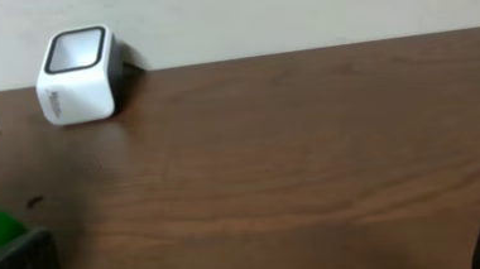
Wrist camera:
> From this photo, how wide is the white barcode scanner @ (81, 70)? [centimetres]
Maybe 10.1 centimetres.
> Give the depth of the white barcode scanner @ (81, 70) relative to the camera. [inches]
It's roughly 19.2 inches from the lens.
